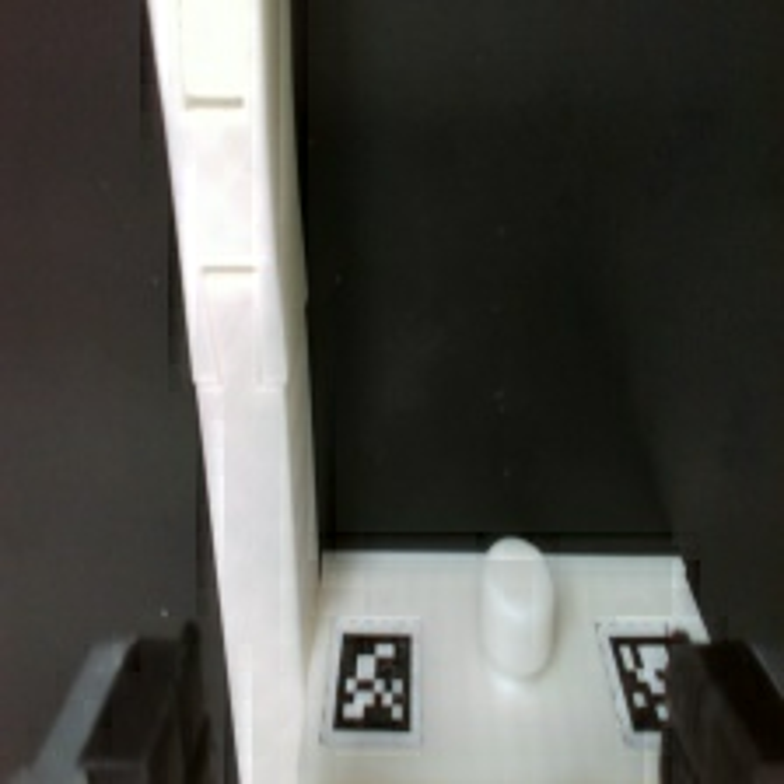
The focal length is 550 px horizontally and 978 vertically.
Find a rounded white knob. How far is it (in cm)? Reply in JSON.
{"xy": [519, 593], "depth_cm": 15.0}
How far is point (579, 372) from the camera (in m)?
0.158
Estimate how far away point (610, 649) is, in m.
0.159
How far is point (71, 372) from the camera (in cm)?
16.2
